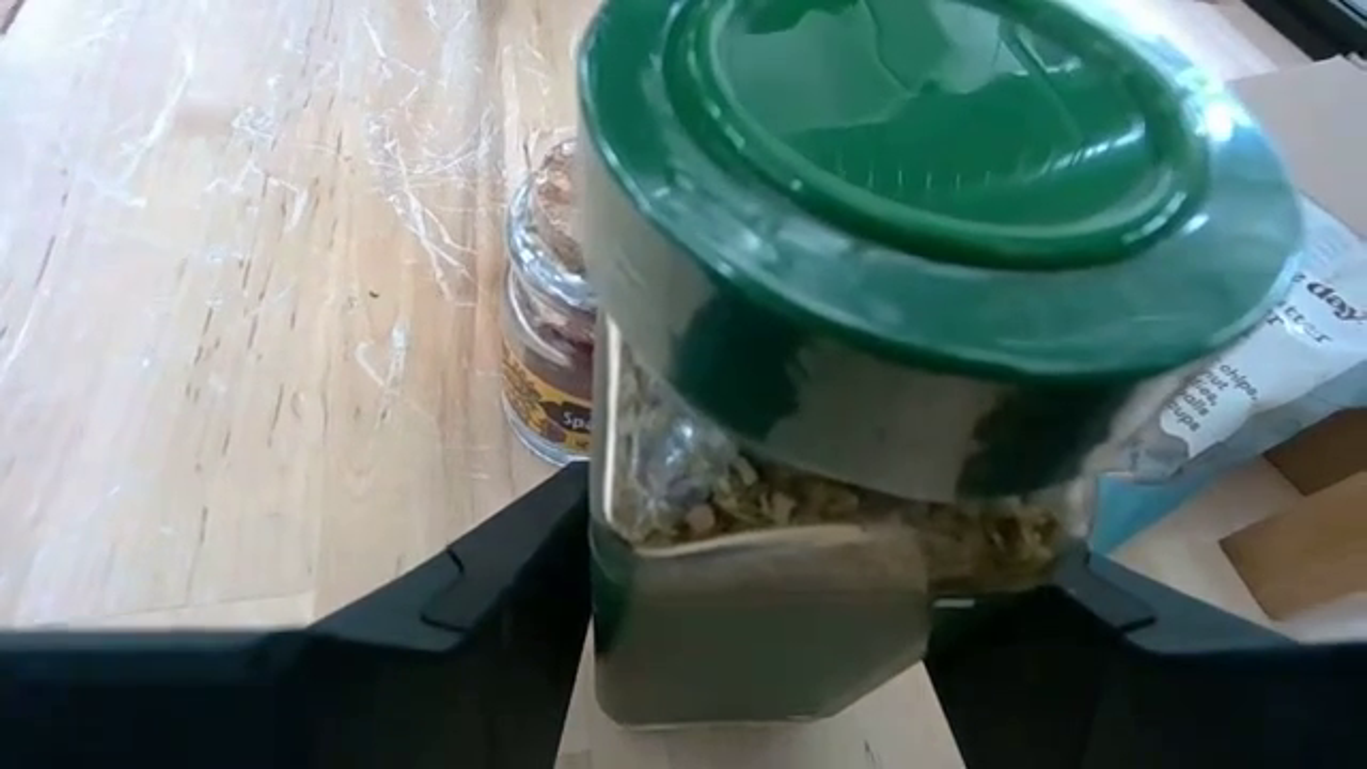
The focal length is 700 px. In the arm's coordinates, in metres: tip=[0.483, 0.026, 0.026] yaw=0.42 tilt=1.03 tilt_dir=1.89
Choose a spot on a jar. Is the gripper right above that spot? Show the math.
Jar: at (966, 306)
Spot straight below the gripper: (748, 503)
Offset right in the picture ≈ -0.003 m
Offset up in the picture ≈ -0.022 m, ignoring height (the point only appears above the landing spot because of the viewpoint)
Picture right, in the arm's axes = (cos(yaw), sin(yaw)) = (cos(0.42), sin(0.42)) = (0.913, 0.408)
Picture up, in the arm's axes = (-sin(yaw), cos(yaw)) = (-0.408, 0.913)
Move = offset right * picture right + offset up * picture up = -0.003 * (0.913, 0.408) + (-0.022) * (-0.408, 0.913) = (0.006, -0.021) m
New position = tip + move = (0.483, 0.026) + (0.006, -0.021) = (0.489, 0.005) m
Distance to move = sqrt(0.006^2 + (-0.021)^2) = 0.022 m
Lined up (within 0.02 m)? 0.022 >= 0.02, so no
